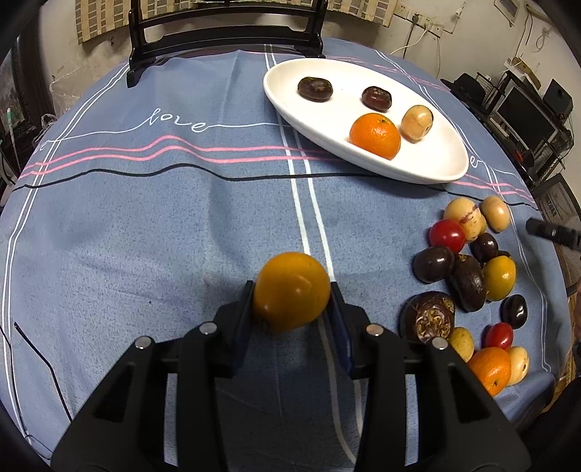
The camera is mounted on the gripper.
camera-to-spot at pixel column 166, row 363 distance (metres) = 0.061
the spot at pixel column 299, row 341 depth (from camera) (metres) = 0.112
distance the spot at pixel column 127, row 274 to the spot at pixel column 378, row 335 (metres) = 0.139
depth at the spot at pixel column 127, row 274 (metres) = 0.109
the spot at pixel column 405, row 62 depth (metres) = 0.451
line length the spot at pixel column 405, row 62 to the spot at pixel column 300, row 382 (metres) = 0.755
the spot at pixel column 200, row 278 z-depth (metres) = 0.118
